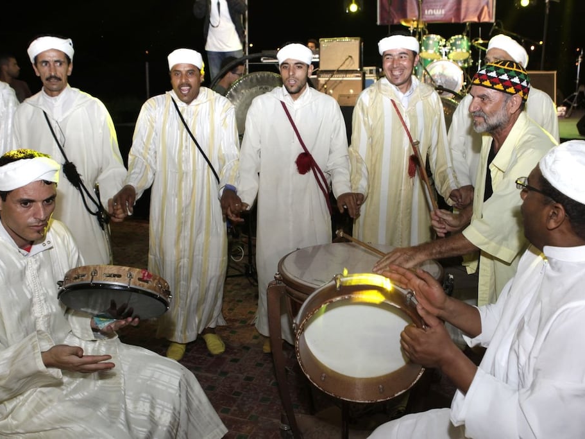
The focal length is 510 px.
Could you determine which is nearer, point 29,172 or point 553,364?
point 553,364

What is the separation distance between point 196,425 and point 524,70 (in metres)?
2.77

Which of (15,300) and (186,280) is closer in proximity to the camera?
(15,300)

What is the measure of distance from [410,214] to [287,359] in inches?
63.1

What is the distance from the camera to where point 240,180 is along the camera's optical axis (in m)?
4.15

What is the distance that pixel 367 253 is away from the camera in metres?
2.98

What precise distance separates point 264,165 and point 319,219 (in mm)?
632

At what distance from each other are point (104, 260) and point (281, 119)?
1817 mm

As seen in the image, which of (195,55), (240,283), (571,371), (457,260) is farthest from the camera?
(240,283)

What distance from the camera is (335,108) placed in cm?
417

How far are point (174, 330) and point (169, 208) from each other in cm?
101

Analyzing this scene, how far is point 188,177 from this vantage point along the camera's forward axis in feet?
13.4

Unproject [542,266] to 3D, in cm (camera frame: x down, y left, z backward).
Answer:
(17, -92, -186)

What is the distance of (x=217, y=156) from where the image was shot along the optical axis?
4.12m

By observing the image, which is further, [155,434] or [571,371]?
[155,434]

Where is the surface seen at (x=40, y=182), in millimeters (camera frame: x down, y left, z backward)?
(-171, 1168, -2388)

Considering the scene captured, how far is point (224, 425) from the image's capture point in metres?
2.77

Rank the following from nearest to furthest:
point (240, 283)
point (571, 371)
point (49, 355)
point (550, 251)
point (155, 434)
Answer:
point (571, 371), point (550, 251), point (49, 355), point (155, 434), point (240, 283)

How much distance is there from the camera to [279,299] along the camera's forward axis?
2846mm

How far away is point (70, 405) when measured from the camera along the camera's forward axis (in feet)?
7.59

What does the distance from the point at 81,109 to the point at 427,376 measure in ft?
10.3

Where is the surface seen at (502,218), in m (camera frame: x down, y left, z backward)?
(-0.01, -1.10, -2.64)

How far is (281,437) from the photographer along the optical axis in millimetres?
3165
